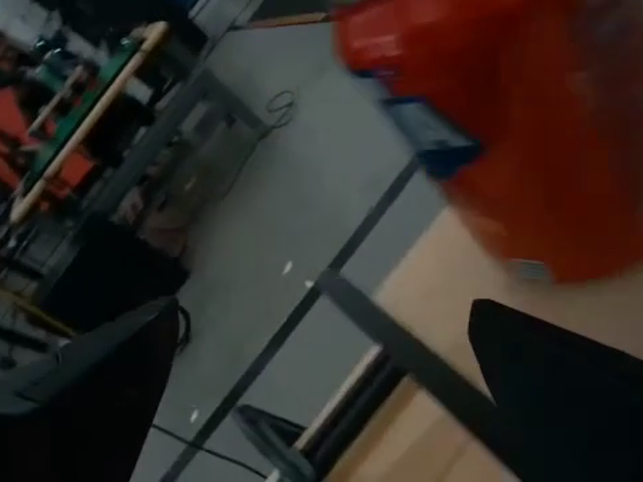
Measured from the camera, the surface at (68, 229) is 221cm away.
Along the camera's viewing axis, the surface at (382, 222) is 165cm out.
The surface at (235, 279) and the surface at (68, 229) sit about 98cm from each other.
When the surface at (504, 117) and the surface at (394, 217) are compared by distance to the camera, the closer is the surface at (504, 117).
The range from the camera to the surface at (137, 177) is 244cm.
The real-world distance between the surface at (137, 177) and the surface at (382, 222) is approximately 155cm.
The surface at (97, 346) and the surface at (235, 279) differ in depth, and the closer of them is the surface at (97, 346).
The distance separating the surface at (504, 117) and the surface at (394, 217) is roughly 144cm.
